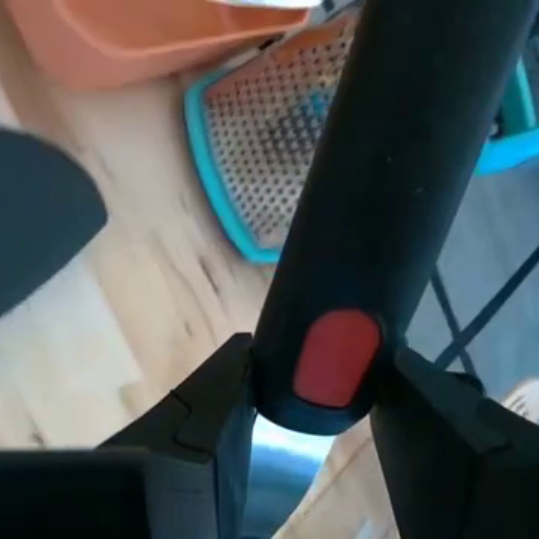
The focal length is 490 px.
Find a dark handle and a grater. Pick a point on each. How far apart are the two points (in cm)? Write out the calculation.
Dark handle: pixel (436, 47), depth ≈ 7.0 cm
Grater: pixel (256, 104), depth ≈ 31.9 cm
Offset across the image ≈ 8.3 cm
Depth offset = 31.9 - 7.0 = 24.9 cm
Total distance = √(offset across the image² + depth offset²) = √(8.3² + 24.9²) = 26.2 cm
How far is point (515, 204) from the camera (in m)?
2.692
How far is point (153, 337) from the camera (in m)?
0.334
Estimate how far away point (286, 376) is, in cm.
8.8
